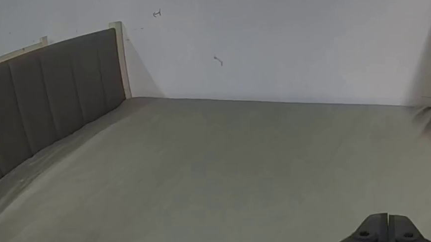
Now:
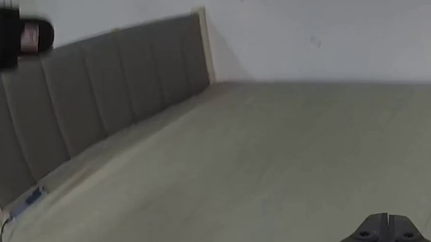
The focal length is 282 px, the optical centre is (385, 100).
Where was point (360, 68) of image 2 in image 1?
[259, 87]
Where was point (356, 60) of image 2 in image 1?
[256, 79]
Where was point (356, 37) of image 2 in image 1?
[255, 57]
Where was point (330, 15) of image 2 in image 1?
[231, 35]
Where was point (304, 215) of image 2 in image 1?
[175, 234]
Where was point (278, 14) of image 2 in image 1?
[185, 32]
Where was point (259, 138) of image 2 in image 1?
[155, 160]
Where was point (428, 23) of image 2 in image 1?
[322, 45]
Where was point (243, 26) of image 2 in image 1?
[155, 43]
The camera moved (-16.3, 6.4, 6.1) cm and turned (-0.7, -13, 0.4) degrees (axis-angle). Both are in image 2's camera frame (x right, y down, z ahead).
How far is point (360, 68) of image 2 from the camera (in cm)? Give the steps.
Same point in image 1: (259, 87)
Lens distortion: too large to triangulate
Estimated depth: about 113.9 cm
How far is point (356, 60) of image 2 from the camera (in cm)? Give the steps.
Same point in image 1: (256, 79)
Lens distortion: too large to triangulate
Estimated depth: about 112.9 cm
